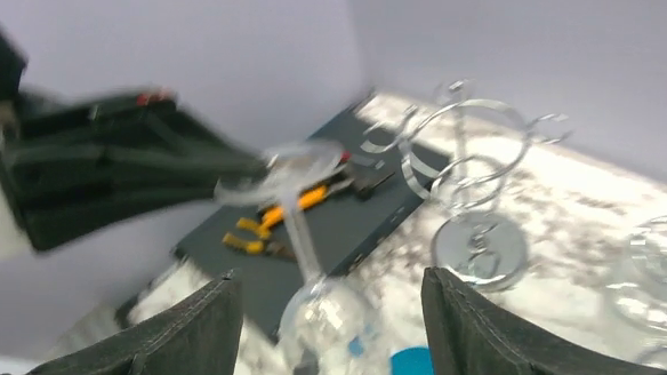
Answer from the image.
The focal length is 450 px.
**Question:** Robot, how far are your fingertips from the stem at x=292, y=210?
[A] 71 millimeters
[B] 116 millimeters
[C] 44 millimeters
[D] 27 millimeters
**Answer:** B

